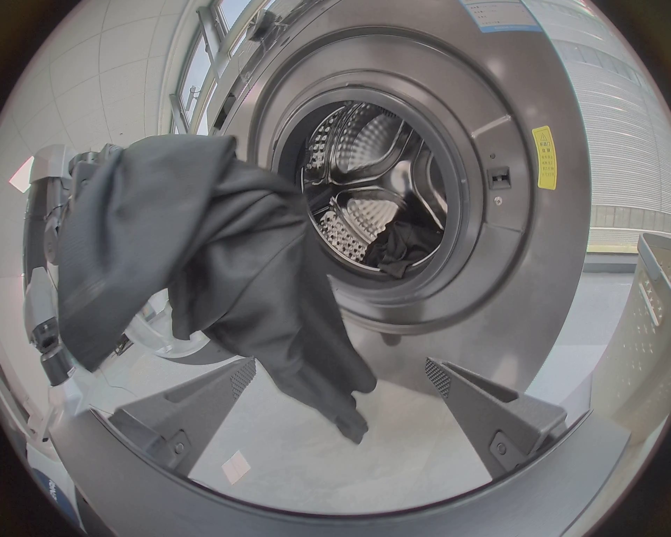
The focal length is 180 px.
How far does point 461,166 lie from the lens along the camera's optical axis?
14.0 cm

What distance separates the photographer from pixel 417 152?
0.371 m

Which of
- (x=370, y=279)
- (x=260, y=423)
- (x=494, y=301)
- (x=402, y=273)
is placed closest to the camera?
(x=494, y=301)

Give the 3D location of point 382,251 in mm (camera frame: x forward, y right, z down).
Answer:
(387, 98, -35)

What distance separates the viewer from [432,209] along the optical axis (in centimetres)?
42.3

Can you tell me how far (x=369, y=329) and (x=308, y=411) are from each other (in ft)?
1.110

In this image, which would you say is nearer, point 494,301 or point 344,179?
point 494,301

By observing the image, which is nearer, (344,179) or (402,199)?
(402,199)

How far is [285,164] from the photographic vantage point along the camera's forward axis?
28.4 cm

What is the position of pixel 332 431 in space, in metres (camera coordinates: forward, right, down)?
(0.370, -0.010, 0.421)

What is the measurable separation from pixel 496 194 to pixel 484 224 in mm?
34

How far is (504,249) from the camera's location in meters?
0.149

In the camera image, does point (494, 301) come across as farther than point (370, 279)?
No

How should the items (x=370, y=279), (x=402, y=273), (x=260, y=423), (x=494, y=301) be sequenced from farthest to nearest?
1. (x=260, y=423)
2. (x=370, y=279)
3. (x=402, y=273)
4. (x=494, y=301)

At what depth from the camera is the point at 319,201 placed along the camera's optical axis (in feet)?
1.765

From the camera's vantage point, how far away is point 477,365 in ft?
0.768

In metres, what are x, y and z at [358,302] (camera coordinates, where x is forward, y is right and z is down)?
(0.342, 0.041, 0.067)

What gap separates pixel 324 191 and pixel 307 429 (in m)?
0.697

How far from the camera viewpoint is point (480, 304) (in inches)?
7.54

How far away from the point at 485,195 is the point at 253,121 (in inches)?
14.30

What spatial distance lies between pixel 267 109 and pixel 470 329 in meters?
0.462

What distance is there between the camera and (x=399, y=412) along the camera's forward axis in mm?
361

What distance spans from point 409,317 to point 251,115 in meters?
0.442
